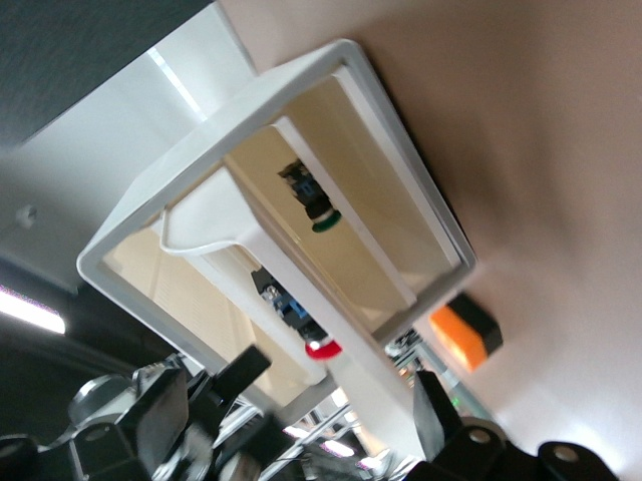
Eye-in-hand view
### How far must the jaws travel forward to reach the level of the red cap near (322, 350) in millimetres? A rough figure will do. Answer in JSON.
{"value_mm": 110}

### Is the gripper pointing at the red cap near (322, 350) tightly enough, meaning within 10 mm? Answer in JSON.
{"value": false}

### camera to the green-capped button near (313, 205) distance pls
Report lengths in millimetres. A rough figure will do. Answer in JSON.
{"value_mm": 419}

